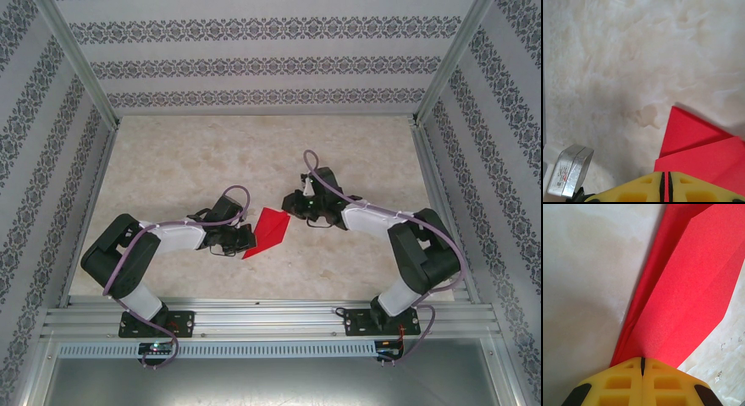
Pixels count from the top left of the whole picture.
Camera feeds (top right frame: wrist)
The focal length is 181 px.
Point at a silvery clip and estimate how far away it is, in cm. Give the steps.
Location: (569, 170)
Opposite edges: (555, 165), (585, 176)
Apparent span = sqrt((585 - 555)^2 + (176 - 165)^2) = 32 px
Physical span ≈ 3.1 cm
Depth = focal length * physical span / apparent span = 181 * 3.1 / 32 = 17.5 cm
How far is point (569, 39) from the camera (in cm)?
39.3
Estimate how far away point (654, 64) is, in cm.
20.0
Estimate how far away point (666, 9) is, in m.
0.18
